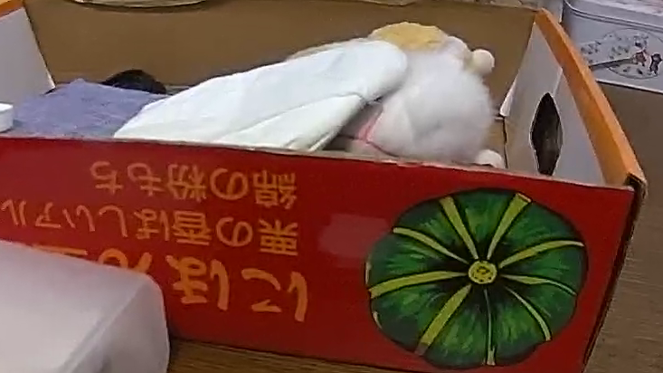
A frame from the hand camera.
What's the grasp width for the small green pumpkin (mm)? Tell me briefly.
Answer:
In reality, the small green pumpkin is 59 mm wide.
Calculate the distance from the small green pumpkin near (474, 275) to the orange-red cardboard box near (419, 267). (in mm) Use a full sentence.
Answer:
The Euclidean distance from the small green pumpkin near (474, 275) to the orange-red cardboard box near (419, 267) measures 15 mm.
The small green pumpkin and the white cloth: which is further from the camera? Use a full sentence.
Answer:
Of the two, the small green pumpkin and the white cloth, the farther is the white cloth.
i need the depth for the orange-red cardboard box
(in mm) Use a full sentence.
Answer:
The photo places the orange-red cardboard box at a depth of 176 mm.
